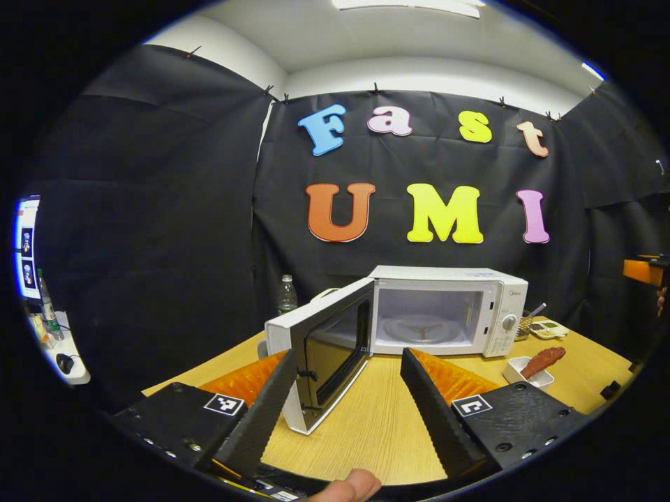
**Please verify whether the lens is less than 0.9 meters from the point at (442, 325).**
yep

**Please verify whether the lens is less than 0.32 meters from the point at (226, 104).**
nope

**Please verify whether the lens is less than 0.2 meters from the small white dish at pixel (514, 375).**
nope

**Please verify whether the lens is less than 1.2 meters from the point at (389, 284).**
yep

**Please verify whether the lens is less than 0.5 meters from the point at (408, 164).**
nope

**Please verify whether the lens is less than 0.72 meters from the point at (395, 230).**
nope

